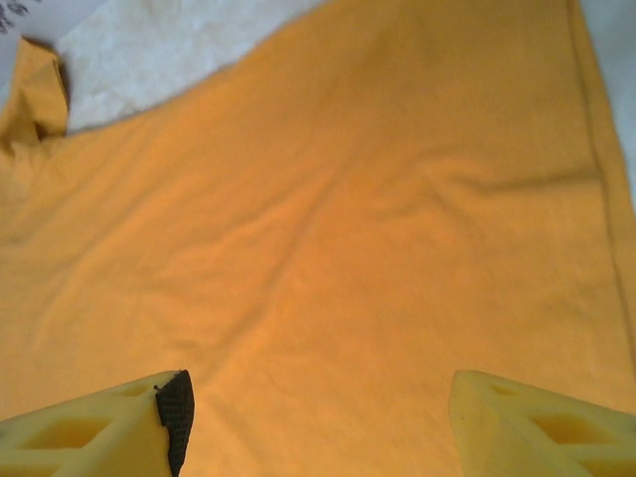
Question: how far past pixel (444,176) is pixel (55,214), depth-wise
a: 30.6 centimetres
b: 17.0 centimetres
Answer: b

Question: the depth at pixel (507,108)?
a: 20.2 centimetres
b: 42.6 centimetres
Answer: a

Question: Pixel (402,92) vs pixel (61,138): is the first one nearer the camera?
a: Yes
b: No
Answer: a

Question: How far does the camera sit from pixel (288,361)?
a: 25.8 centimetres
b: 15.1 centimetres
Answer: a

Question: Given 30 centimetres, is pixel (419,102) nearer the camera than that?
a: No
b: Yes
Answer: b

